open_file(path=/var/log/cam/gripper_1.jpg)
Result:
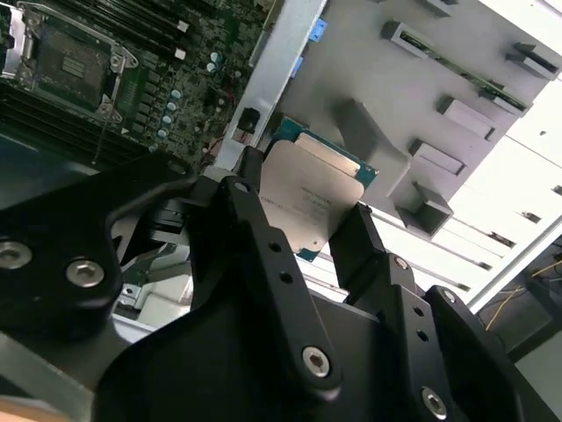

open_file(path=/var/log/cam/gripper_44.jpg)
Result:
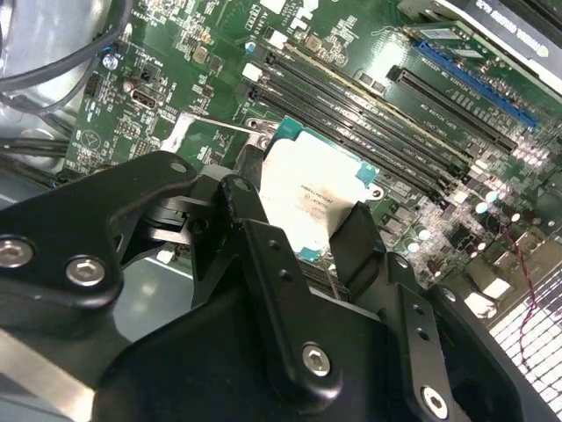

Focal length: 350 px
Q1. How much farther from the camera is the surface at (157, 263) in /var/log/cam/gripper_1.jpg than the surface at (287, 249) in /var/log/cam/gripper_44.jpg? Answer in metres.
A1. 0.160

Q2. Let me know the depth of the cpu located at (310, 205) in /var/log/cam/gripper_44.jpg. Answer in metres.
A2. 0.147

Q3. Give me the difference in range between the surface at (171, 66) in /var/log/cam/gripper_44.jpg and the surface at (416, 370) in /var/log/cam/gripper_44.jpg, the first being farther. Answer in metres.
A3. 0.127

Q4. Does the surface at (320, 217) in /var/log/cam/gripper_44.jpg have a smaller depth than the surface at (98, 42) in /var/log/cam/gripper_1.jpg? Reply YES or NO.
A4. YES

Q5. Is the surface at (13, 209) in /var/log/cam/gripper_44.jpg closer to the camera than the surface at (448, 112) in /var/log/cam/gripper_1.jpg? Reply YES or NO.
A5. YES

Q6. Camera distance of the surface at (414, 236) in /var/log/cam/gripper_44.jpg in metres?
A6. 0.252

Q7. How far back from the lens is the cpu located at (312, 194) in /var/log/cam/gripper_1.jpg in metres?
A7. 0.142

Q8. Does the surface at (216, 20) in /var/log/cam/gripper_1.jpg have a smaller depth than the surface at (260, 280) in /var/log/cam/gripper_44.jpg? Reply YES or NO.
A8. NO

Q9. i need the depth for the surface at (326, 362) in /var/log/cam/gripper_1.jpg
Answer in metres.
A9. 0.062

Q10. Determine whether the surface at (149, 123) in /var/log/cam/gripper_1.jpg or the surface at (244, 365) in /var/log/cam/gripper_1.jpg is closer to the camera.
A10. surface at (244, 365) in /var/log/cam/gripper_1.jpg

